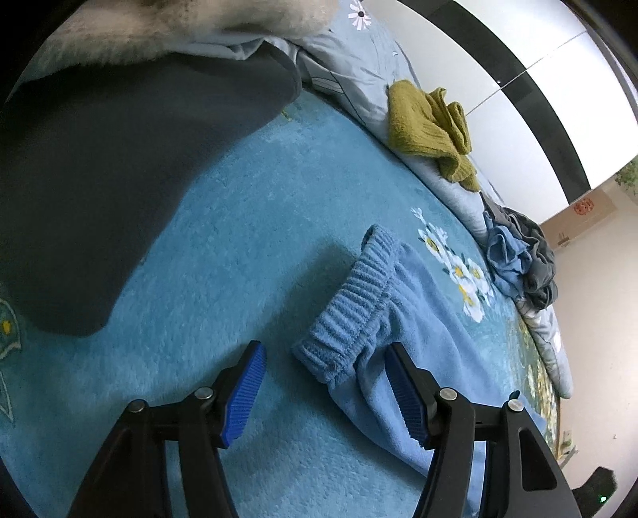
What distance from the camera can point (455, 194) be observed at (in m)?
0.395

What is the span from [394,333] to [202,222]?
123 mm

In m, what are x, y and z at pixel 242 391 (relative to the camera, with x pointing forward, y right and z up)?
(0.080, -0.029, -0.041)

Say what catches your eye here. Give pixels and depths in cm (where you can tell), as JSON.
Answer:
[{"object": "ribbed waistband", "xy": [351, 315], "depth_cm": 10.8}, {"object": "dark grey sleeve", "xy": [104, 175]}]

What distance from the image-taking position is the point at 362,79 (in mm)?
294

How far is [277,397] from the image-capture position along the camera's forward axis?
0.373ft

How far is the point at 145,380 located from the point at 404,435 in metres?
0.135

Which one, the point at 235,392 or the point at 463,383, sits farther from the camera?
the point at 463,383

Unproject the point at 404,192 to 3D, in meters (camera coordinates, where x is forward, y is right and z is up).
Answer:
(0.320, 0.116, 0.124)

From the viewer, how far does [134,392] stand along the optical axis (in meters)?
0.074

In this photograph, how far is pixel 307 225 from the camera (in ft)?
0.587

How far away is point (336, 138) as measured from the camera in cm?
27.7

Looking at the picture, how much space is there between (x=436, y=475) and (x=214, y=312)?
0.374 ft

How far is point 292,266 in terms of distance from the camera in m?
0.155

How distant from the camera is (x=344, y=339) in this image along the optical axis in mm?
103

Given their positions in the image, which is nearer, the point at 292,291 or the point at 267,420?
the point at 267,420

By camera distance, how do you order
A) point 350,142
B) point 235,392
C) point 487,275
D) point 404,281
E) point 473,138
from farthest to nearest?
point 473,138 > point 487,275 > point 350,142 > point 404,281 > point 235,392

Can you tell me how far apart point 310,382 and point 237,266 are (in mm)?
77
